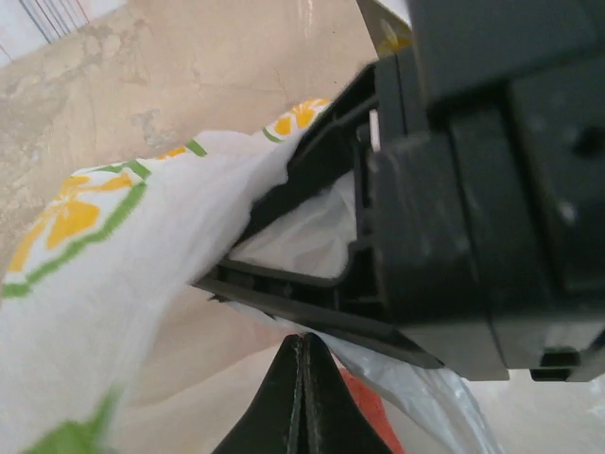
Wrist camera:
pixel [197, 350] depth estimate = 0.275 metres
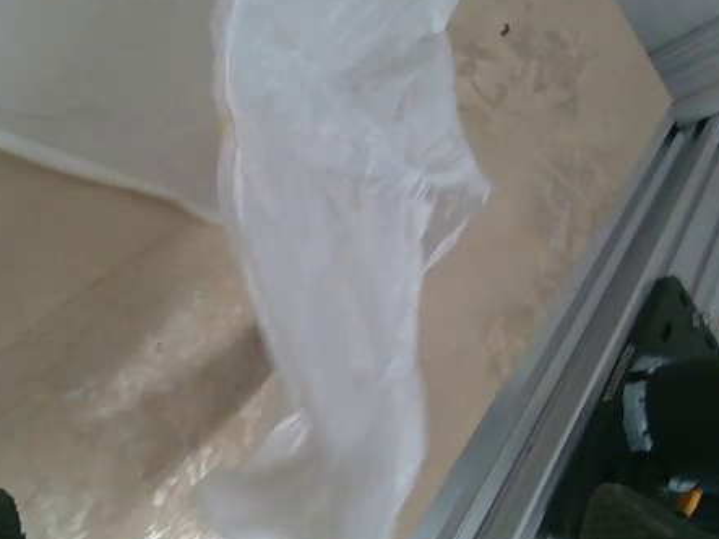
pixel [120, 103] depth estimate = 0.212 metres
